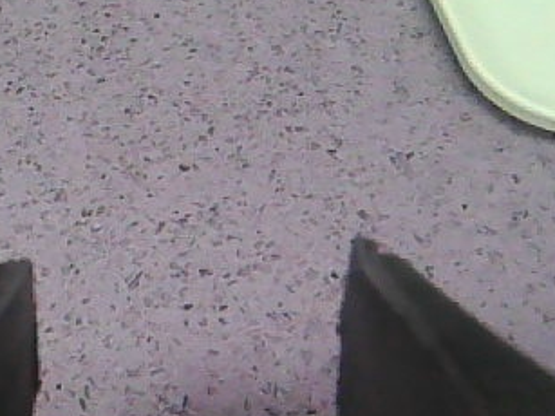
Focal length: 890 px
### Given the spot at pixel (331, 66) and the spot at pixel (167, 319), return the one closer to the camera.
The spot at pixel (167, 319)

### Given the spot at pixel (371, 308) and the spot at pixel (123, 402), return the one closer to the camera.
The spot at pixel (371, 308)

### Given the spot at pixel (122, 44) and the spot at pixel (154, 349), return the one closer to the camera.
The spot at pixel (154, 349)

